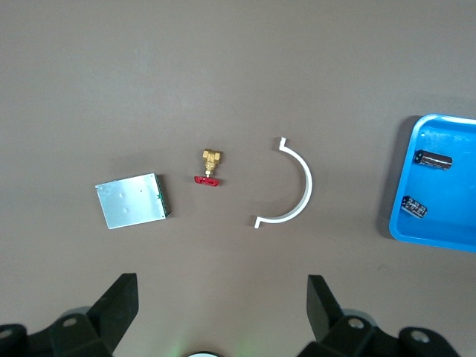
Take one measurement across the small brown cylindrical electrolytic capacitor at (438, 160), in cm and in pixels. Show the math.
Actual size ≈ 6.9 cm
Edges: (415, 155), (451, 164)
Size in the image = √((451 − 415)² + (164 − 155)²) = 37 px
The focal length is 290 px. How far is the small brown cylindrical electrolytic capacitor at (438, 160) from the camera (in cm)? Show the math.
Distance from the camera = focal length × actual size / size in the image = 290 × 6.9 / 37 = 54.1 cm
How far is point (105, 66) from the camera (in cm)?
58.8
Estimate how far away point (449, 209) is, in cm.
61.3
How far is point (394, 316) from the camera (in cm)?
66.5
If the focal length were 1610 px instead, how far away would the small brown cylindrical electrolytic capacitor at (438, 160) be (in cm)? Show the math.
Distance from the camera = focal length × actual size / size in the image = 1610 × 6.9 / 37 = 300.2 cm
